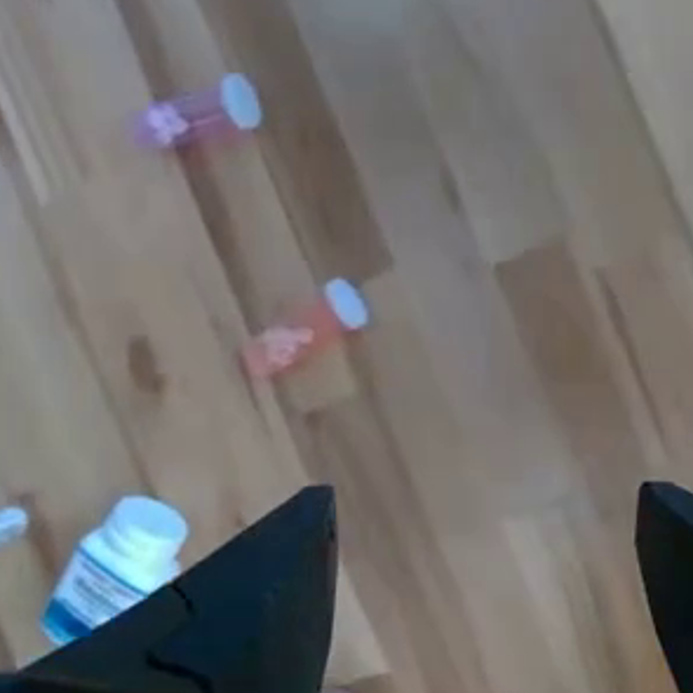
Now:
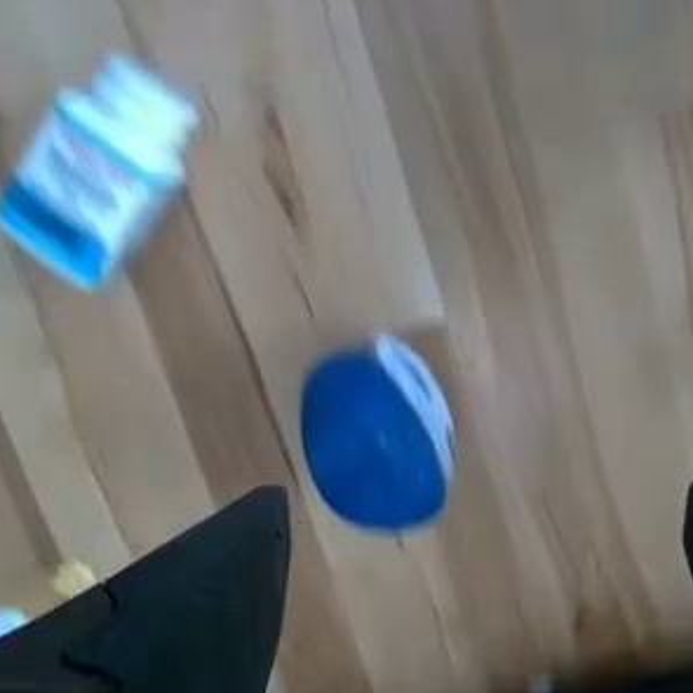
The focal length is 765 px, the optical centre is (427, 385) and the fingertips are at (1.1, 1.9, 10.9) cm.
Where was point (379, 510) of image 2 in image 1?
out of view
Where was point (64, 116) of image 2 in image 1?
[87, 554]
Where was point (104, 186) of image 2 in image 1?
[116, 603]
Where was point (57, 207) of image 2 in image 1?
[84, 619]
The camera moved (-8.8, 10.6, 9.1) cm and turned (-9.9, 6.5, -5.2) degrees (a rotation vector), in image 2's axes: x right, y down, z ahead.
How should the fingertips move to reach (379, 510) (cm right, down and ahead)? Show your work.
Same point in image 1: out of view, so can't triangulate
Depth by eye: about 26.4 cm
Right of the camera = (x - centre x) * depth / focal length = (379 - 427) * 26.4 / 765 = -1.7 cm
Down from the camera = (y - centre y) * depth / focal length = (510 - 385) * 26.4 / 765 = 4.3 cm
Offset = (right, down, depth) - fingertips = (-1.7, 4.3, 26.4) - (1.1, 1.9, 10.9) = (-2.8, 2.4, 15.5) cm
If I closed now, would that point be between the fingertips? no
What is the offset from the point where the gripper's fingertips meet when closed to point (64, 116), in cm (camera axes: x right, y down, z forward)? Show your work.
Same point in image 1: (87, 554)
Lens distortion: small
Without the rotation = (87, 554) rotated by (9.9, -6.5, 5.2) degrees = (-23, 389)
Parallax in y = 389 - 116 = 273 px
Pixels from centre = 389 - 385 = 4 px
Depth = (focal length * move down - pixels from centre * move ahead) / parallax = (765 * 10.6 - 4 * 9.1) / 273 = (8109 - 36.4) / 273 = 8072.6 / 273 = 29.6 cm
Right of the camera: about -14.2 cm
Down from the camera: about -10.5 cm
Offset = (right, down, depth) - fingertips = (-14.2, -10.5, 29.6) - (1.1, 1.9, 10.9) = (-15.3, -12.4, 18.7) cm
If I closed now, would that point be between the fingertips? no
